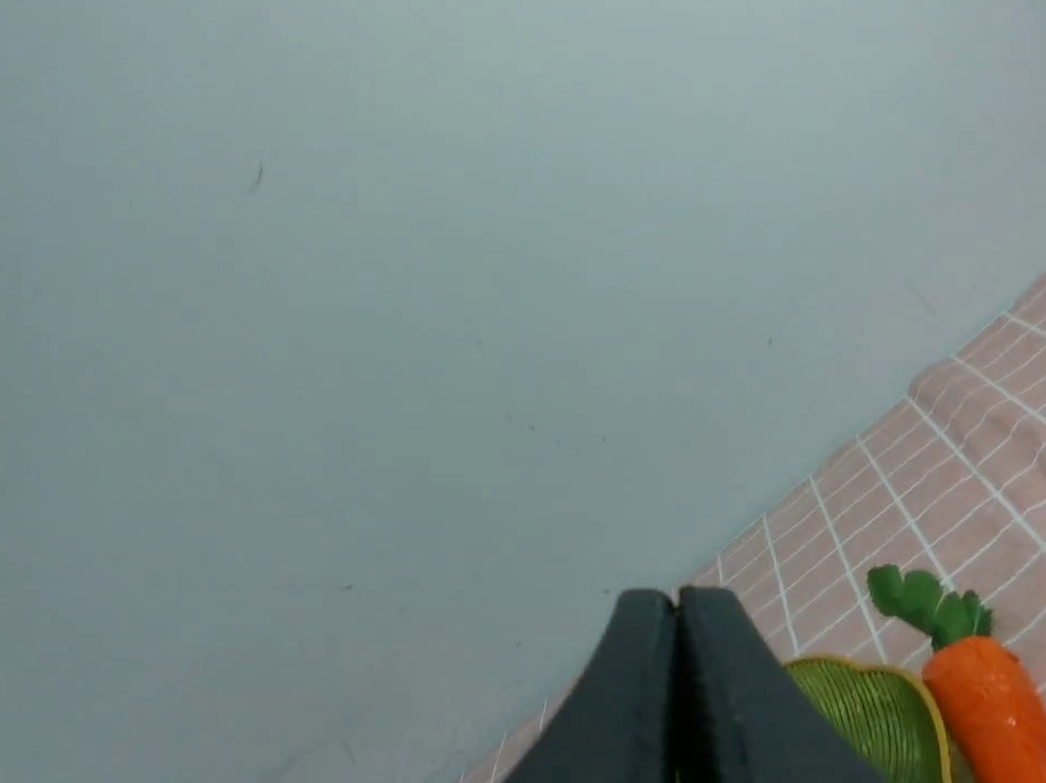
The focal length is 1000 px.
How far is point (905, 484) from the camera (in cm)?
65.4
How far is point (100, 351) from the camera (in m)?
0.662
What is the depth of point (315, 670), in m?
0.767
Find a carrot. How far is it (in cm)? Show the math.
Location: (978, 680)
Endpoints: (933, 696), (1009, 652)
Size in pixels = √((1009 − 933)² + (696 − 652)²) = 88 px
Actual size ≈ 3.5 cm
Distance = focal length × actual size ÷ size in pixels = 1000 × 3.5 ÷ 88 = 39.8 cm
